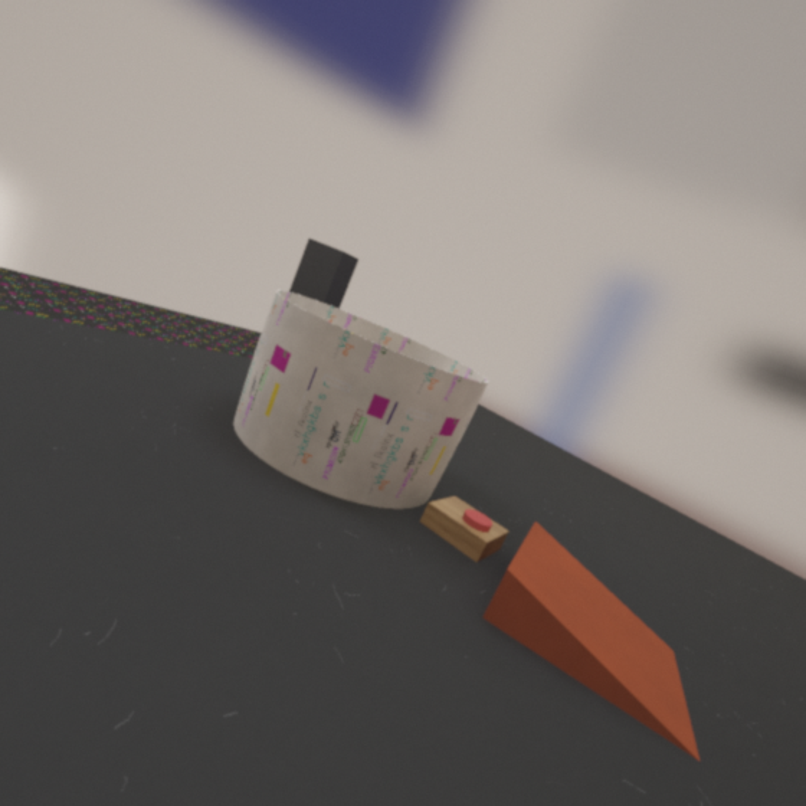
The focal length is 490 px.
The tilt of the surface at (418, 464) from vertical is 3 deg.
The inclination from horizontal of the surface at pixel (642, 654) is 15 deg.
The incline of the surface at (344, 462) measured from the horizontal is 87 deg.
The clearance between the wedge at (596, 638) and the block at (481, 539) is 1.7 centimetres.
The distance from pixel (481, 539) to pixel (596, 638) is 11.7 centimetres.
